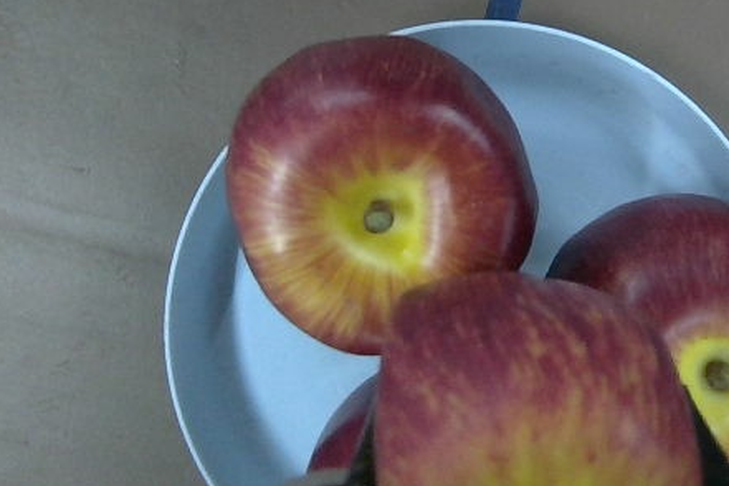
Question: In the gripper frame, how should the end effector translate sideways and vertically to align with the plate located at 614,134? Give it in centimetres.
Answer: right by 3.0, up by 5.7

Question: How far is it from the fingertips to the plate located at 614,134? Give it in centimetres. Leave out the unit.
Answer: 10.1

